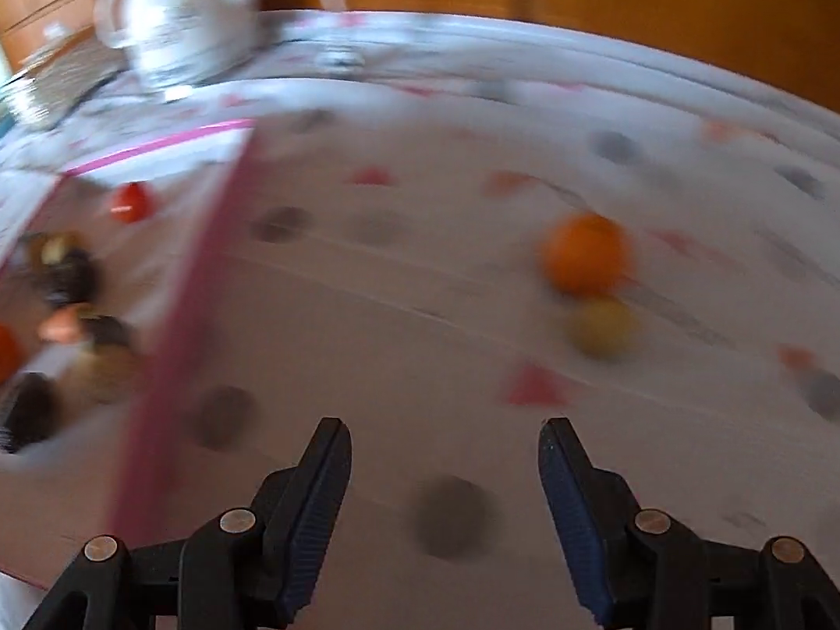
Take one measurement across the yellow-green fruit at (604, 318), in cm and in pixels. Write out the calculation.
Physical size ≈ 2.7 cm
Edges: (589, 356), (613, 297)
Size in pixels = sqrt((613 - 589)^2 + (356 - 297)^2) = 64 px
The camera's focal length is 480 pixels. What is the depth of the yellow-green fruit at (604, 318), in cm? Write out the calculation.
Distance = focal length * physical size / size in pixels = 480 * 2.7 / 64 = 20.2 cm
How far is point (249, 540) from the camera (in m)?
0.07
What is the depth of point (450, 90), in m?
0.32
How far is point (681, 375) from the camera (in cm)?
18.9
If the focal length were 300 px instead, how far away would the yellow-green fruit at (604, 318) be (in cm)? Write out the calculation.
Distance = focal length * physical size / size in pixels = 300 * 2.7 / 64 = 12.7 cm
